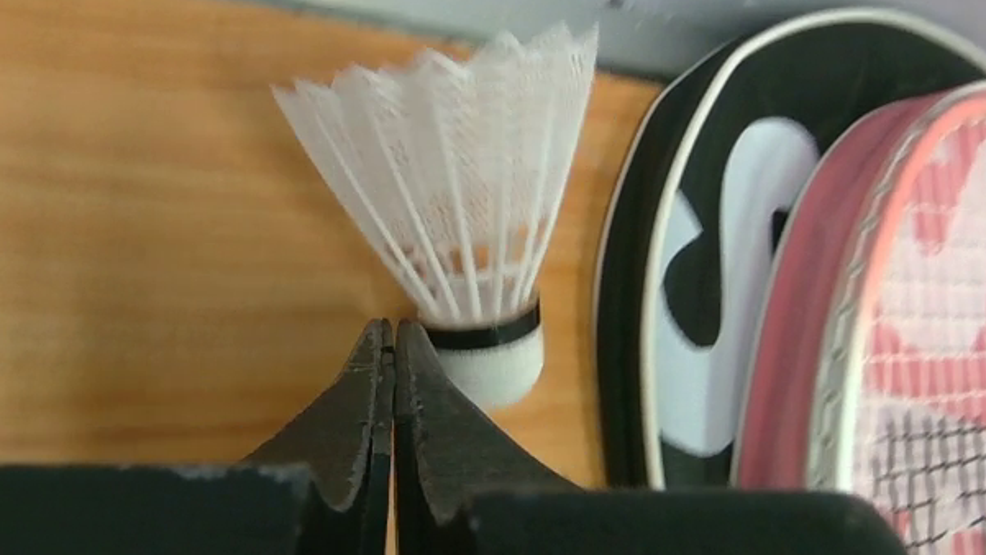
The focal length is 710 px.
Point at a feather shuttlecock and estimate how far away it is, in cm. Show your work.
Position in the image: (437, 138)
Endpoints: (433, 51), (510, 402)
Apparent size = sqrt((510 - 433)**2 + (402 - 51)**2) = 359 px
Actual size ~ 7.6 cm
Distance = focal length * actual size / apparent size = 710 * 7.6 / 359 = 15.0 cm
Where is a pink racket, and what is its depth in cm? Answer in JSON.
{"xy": [916, 401], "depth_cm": 17.5}
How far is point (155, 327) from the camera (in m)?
0.141
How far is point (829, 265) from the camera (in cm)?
17.4
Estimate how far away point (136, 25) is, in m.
0.147
